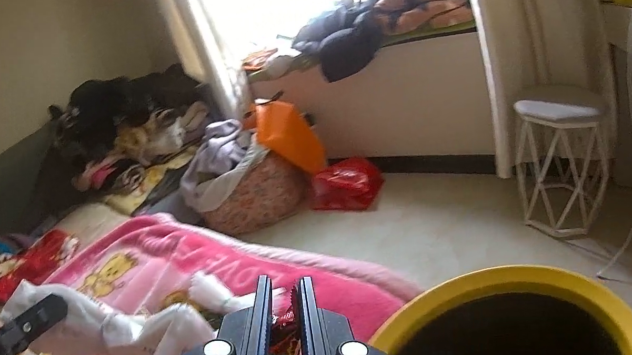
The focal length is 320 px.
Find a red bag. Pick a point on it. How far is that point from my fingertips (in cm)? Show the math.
Where the fingertips would meet: at (287, 296), depth ≈ 12.9 cm
Red bag: at (346, 186), depth ≈ 148.4 cm
Forward = object depth - fingertip depth = 148.4 - 12.9 = 135.5 cm
Right of the fingertips ≈ 28.4 cm
Down from the fingertips ≈ -13.4 cm
Distance = √(forward² + right² + down²) = √(135.5² + 28.4² + (-13.4)²) = 139.1 cm
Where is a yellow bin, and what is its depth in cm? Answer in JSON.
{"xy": [481, 328], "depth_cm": 26.3}
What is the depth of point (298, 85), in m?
1.661
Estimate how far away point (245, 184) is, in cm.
151.1
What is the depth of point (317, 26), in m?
1.449
